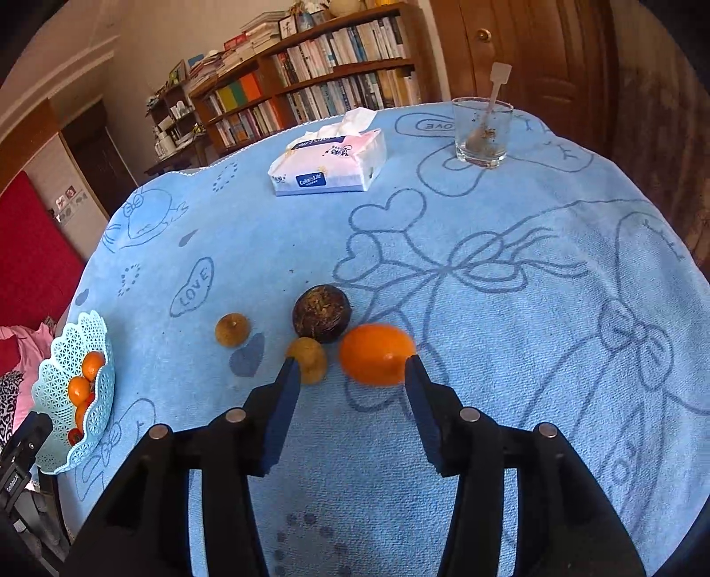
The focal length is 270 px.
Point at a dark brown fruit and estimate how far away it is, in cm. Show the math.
Pixel: (321, 311)
Endpoints: (295, 304), (348, 321)
Size in the image = sqrt((348 - 295)^2 + (321 - 304)^2) = 56 px
Physical size: about 3.8 cm
Distance from the camera = focal length * physical size / size in the image = 270 * 3.8 / 56 = 18.3 cm
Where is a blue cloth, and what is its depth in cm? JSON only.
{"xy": [543, 289], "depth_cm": 15.6}
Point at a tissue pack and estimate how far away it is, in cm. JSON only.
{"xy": [324, 161], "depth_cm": 27.0}
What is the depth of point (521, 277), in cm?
16.9
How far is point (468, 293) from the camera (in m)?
0.174
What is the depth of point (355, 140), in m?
0.268
